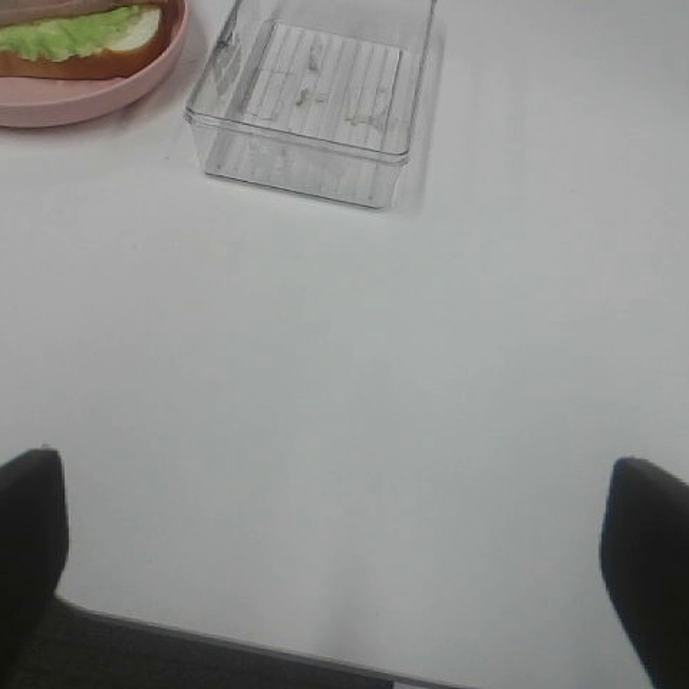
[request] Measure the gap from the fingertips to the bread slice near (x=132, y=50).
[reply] 43.0 centimetres, roughly.
